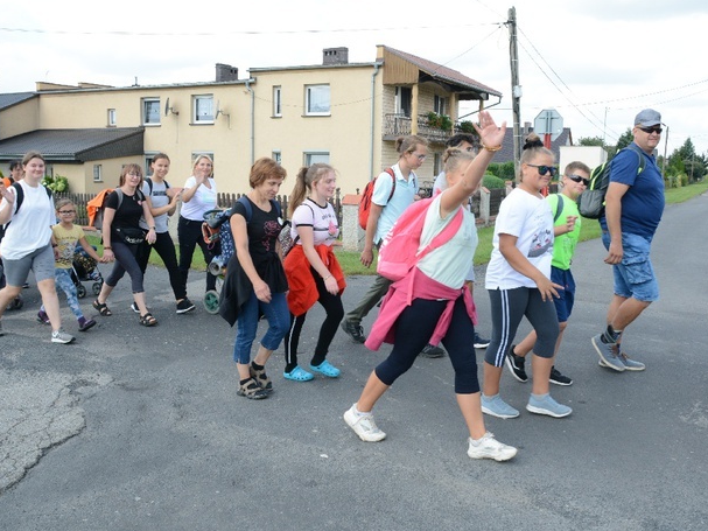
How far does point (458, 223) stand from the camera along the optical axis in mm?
3805

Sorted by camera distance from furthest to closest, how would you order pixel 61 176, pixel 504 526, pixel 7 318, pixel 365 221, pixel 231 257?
pixel 61 176
pixel 7 318
pixel 365 221
pixel 231 257
pixel 504 526

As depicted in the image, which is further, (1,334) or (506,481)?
(1,334)

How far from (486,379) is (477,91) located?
110ft

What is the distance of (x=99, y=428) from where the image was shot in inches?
174

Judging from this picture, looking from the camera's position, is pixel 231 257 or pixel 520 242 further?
pixel 231 257

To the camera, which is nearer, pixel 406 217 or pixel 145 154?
pixel 406 217

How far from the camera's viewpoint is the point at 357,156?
3018 centimetres

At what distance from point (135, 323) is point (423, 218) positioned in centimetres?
438

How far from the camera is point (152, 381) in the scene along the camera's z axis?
17.6 feet

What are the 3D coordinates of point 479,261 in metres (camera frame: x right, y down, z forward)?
(2.28, -0.07, 11.97)

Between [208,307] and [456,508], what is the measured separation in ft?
15.6

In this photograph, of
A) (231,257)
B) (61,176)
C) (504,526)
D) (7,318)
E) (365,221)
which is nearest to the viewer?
(504,526)

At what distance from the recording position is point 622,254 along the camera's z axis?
5251 mm

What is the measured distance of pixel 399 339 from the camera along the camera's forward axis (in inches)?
156

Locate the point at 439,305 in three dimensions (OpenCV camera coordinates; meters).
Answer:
(0.50, 0.23, 3.89)

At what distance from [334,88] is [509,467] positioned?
91.4ft

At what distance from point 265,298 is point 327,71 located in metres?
26.9

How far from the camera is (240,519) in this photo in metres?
3.29

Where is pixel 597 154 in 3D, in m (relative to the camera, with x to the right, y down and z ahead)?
(10.47, -4.76, 28.31)

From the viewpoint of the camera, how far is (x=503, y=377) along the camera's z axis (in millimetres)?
5569

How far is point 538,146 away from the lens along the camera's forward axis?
4540 mm

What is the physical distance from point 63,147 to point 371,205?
29.5m
